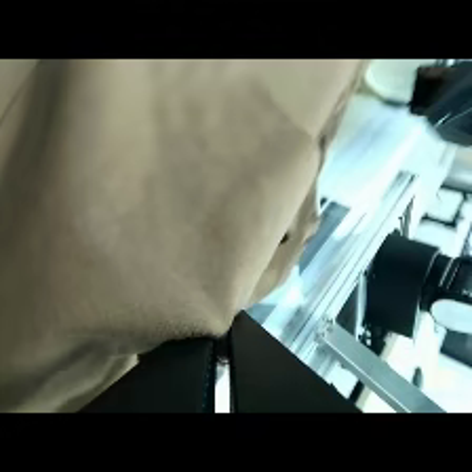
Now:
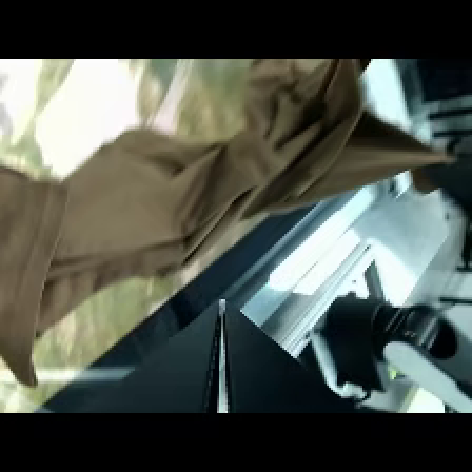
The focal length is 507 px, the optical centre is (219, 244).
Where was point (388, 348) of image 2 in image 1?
[440, 304]
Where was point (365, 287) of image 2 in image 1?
[400, 222]
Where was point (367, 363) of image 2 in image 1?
[409, 310]
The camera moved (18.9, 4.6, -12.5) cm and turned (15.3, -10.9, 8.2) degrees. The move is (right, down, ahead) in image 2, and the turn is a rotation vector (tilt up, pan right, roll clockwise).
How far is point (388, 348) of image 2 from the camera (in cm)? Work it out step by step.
Same point in image 1: (440, 304)
Lens distortion: small
Corrected for the turn = (440, 304) rotated by (-15.3, 10.9, -8.2) degrees = (606, 418)
Parallax in x = 606 - 388 = 218 px
Pixels from centre = 606 - 219 = 387 px
Depth = (focal length × move right - pixels from centre × move ahead) / parallax = (507 × 18.9 - 387 × (-12.5)) / 218 = (9582.3 - (-4837.5)) / 218 = 14419.8 / 218 = 66.1 cm
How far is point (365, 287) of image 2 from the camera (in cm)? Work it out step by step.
Same point in image 1: (400, 222)
Lens distortion: small
Corrected for the turn = (400, 222) rotated by (-15.3, 10.9, -8.2) degrees = (528, 327)
Parallax in x = 528 - 365 = 163 px
Pixels from centre = 528 - 219 = 309 px
Depth = (focal length × move right - pixels from centre × move ahead) / parallax = (507 × 18.9 - 309 × (-12.5)) / 163 = (9582.3 - (-3862.5)) / 163 = 13444.8 / 163 = 82.5 cm
